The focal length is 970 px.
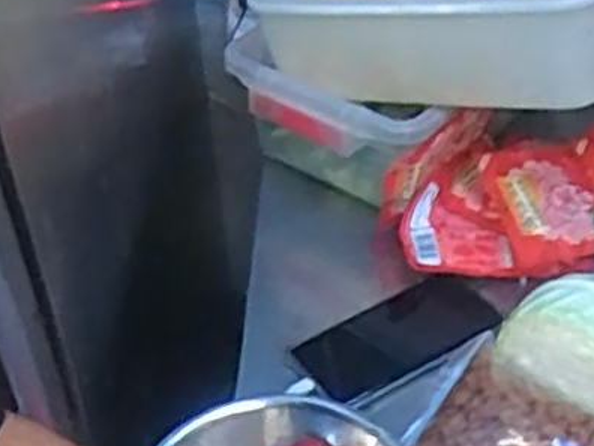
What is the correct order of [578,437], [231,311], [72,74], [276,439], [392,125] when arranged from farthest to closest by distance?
[231,311] → [72,74] → [392,125] → [276,439] → [578,437]

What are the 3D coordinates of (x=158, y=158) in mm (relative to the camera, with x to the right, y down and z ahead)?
(-164, -76, 1152)

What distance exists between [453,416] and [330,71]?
1.115 feet

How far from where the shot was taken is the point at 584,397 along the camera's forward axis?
651 mm

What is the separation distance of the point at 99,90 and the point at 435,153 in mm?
423

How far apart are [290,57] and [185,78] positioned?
349 millimetres

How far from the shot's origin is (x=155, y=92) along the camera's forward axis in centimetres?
114.4

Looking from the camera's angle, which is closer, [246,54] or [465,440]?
[465,440]

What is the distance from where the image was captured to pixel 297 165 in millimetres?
950

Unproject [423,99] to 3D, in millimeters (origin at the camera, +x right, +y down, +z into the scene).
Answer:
(107, -104, 820)

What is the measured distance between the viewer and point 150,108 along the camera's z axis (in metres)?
1.137

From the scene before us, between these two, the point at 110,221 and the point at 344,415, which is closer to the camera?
the point at 344,415

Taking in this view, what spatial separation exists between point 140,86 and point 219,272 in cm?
26.1

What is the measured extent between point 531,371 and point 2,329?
36.4 centimetres

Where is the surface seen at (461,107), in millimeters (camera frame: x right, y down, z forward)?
(137, -96, 808)

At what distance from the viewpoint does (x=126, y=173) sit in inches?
44.20

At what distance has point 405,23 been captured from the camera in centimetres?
79.5

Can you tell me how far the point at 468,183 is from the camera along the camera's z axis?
870 mm

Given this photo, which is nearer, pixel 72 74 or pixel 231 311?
pixel 72 74

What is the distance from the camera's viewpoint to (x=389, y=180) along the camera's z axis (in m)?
0.779

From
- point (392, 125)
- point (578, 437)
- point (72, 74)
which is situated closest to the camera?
point (578, 437)

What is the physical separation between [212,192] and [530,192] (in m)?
0.531

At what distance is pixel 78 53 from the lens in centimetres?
106.7
